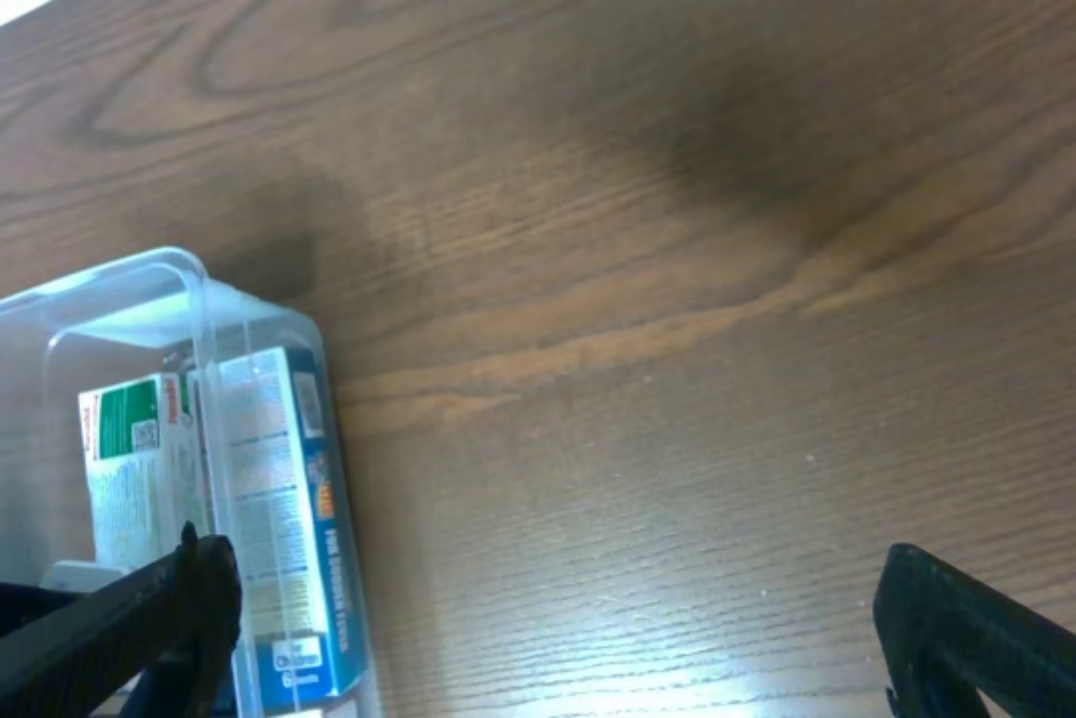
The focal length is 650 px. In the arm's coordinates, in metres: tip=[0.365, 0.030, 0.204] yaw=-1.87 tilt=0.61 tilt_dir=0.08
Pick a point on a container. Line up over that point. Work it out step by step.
Container: pixel (130, 320)
Going straight down, the gripper lands at: (676, 491)
Gap right in the image ≈ -0.235 m
Gap up in the image ≈ 0.076 m
Image right, in the arm's axes = (cos(yaw), sin(yaw)) = (cos(-1.87), sin(-1.87)) = (-0.295, -0.956)
Image up, in the arm's axes = (-sin(yaw), cos(yaw)) = (0.956, -0.295)
Move = gap right * image right + gap up * image up = -0.235 * (-0.295, -0.956) + 0.076 * (0.956, -0.295) = (0.142, 0.202) m
New position = tip + move = (0.365, 0.030) + (0.142, 0.202) = (0.507, 0.232) m
Length of the move = sqrt(0.142^2 + 0.202^2) = 0.247 m
Lined up before the move (within 0.02 m)? 0.247 >= 0.02, so no
